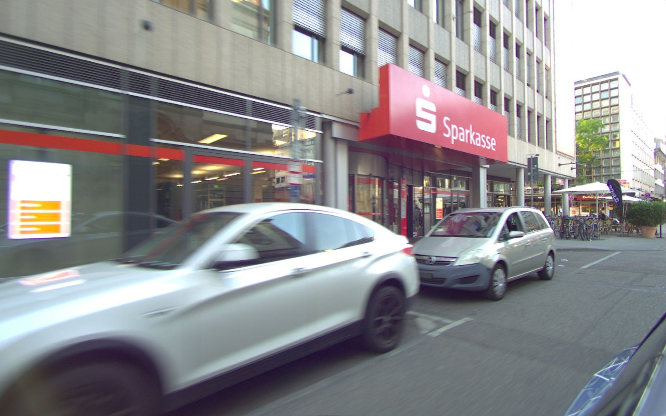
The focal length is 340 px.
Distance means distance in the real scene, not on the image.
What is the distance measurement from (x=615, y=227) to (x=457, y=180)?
1198 cm

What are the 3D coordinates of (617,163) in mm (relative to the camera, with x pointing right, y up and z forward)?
(35528, 4839, 42351)

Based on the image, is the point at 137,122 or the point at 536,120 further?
the point at 536,120

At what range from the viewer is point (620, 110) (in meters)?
42.2

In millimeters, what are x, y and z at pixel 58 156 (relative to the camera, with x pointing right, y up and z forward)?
(-4904, 838, 6250)

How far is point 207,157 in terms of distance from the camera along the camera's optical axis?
7429mm

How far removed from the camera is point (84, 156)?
6.53 metres

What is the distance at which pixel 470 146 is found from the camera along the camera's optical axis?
42.0 feet

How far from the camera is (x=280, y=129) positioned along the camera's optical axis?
926cm

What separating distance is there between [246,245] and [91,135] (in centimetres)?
454

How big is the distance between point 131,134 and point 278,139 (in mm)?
4730

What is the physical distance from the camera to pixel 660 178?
64.2 meters

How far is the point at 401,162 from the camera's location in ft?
50.5

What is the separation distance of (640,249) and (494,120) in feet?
22.8

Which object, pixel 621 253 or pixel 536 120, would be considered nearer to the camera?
pixel 621 253

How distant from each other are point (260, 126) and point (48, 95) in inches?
169

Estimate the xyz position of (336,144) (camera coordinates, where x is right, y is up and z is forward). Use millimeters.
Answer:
(230, 1703, 10256)

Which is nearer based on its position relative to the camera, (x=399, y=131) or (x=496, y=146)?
(x=399, y=131)

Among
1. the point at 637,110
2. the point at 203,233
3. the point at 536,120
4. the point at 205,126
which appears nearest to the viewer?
the point at 203,233

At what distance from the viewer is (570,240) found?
15277 millimetres

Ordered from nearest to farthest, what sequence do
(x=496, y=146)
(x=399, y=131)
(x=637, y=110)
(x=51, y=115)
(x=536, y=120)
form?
(x=51, y=115)
(x=399, y=131)
(x=496, y=146)
(x=536, y=120)
(x=637, y=110)

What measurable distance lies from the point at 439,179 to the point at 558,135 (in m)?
8.65

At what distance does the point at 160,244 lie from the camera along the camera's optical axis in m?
3.50
